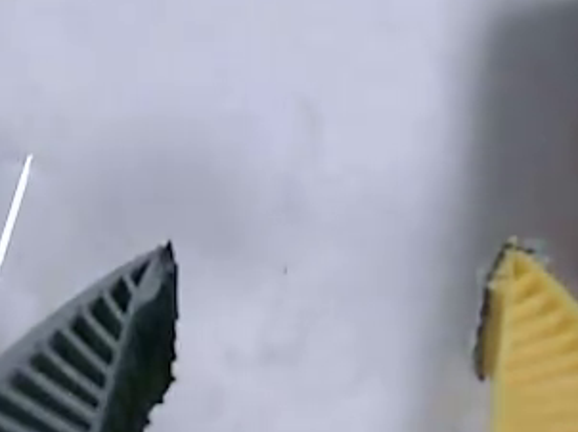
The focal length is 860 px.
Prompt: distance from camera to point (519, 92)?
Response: About 21.1 centimeters

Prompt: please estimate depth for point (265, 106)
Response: About 19.4 centimeters

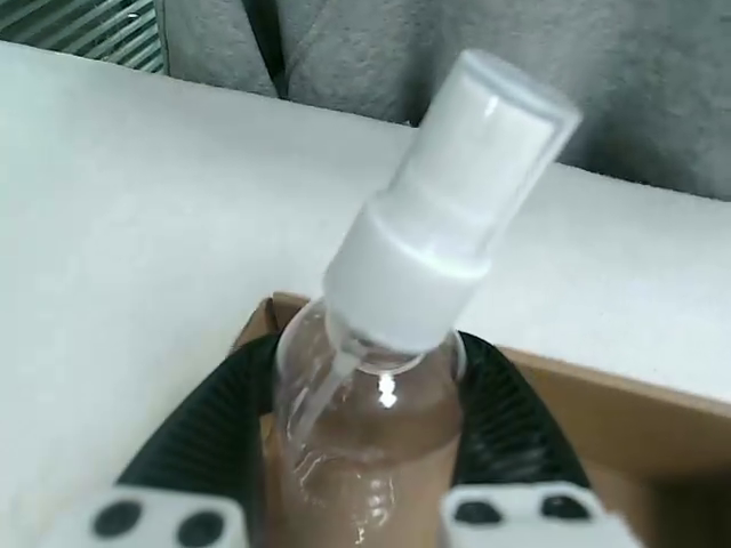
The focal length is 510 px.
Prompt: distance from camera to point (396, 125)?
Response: About 33.6 centimeters

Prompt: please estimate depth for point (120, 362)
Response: About 21.6 centimeters

